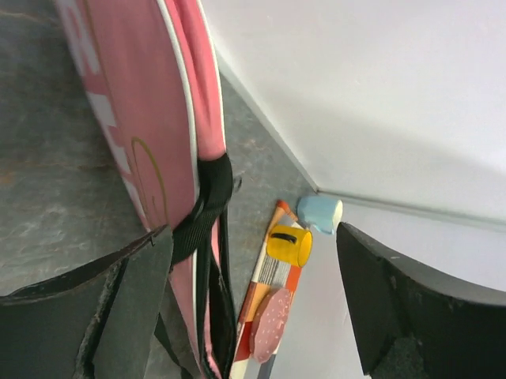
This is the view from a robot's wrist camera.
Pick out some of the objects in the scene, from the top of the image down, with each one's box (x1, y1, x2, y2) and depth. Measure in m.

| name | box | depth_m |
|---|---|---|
| light blue mug | [296, 195, 343, 235] | 0.827 |
| orange checkered cloth | [230, 208, 301, 379] | 0.786 |
| yellow mug | [266, 225, 312, 268] | 0.695 |

